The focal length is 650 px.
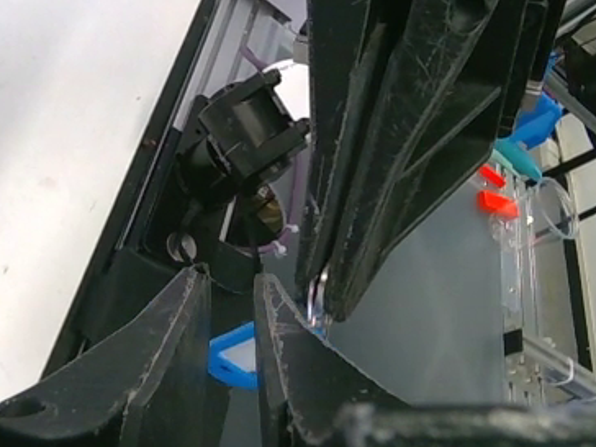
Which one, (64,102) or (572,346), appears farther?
(572,346)

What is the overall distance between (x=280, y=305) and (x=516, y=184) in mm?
982

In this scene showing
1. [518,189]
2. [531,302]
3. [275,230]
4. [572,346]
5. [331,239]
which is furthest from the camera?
[572,346]

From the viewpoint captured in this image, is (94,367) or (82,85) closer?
(94,367)

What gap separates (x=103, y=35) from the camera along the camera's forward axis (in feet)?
2.070

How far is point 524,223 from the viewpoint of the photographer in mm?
989

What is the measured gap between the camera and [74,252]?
51.7cm

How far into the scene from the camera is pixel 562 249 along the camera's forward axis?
2.654 m

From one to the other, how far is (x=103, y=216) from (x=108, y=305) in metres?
0.080

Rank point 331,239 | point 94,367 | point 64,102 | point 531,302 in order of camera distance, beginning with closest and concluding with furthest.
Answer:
point 94,367, point 331,239, point 64,102, point 531,302

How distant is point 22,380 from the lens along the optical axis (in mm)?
452

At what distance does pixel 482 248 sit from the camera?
907 millimetres

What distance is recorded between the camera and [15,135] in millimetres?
524

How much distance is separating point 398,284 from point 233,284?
0.787 feet

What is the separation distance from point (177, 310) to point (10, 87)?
50.1cm

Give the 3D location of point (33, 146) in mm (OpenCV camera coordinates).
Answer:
(-225, -65, 530)

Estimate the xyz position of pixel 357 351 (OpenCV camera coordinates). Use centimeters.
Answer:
(6.1, 13.3, 68.1)

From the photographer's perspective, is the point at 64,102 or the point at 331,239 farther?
the point at 64,102

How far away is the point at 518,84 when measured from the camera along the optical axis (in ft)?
0.627

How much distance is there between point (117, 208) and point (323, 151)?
0.431 m

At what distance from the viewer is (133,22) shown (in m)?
0.665

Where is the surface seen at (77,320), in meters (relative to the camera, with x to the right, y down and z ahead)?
(-0.175, 0.077, 0.501)

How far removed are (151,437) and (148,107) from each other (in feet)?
1.926
